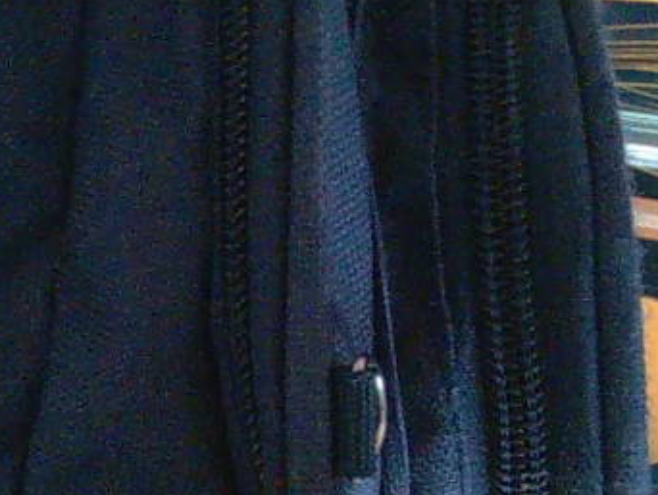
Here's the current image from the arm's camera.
Operator: Could you tell me how far apart point (x=301, y=388) and point (x=0, y=14) really are? Reply in plain English.
Robot: 84 millimeters
Operator: In terms of distance from the camera, does point (x=641, y=216) exceed point (x=301, y=388)? Answer yes or no.
Robot: Yes
Operator: Point (x=279, y=372) is how far from the camera? Reply in plain English.
Robot: Looks like 81 millimeters.
Operator: depth from camera for point (x=0, y=14)
Reply in plain English.
Robot: Approximately 123 millimeters.
